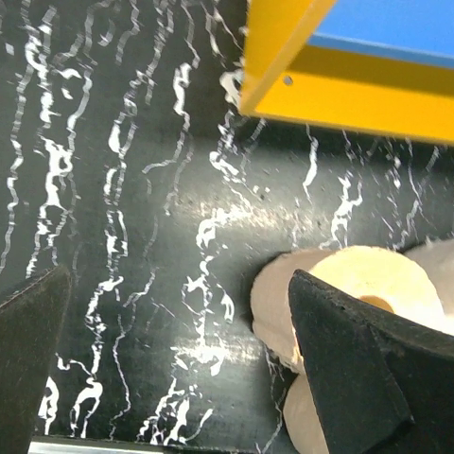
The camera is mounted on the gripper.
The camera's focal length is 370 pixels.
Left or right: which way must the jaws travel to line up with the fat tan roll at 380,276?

Right, as far as I can tell.

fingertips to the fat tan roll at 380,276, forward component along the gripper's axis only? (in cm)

Roughly 6.3 cm ahead of the tips.

